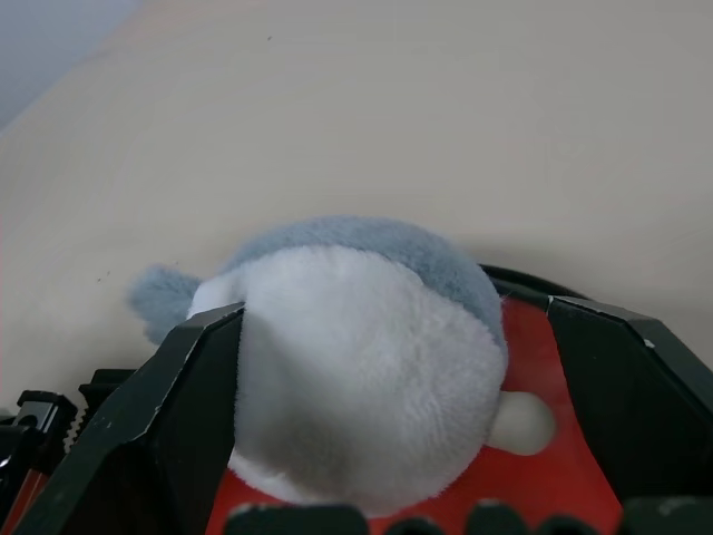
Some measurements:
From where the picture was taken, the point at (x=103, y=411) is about 6.2 cm away.
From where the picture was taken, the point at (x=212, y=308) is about 9.8 cm away.
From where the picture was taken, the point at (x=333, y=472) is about 8.5 cm away.
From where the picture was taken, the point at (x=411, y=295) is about 8.6 cm away.
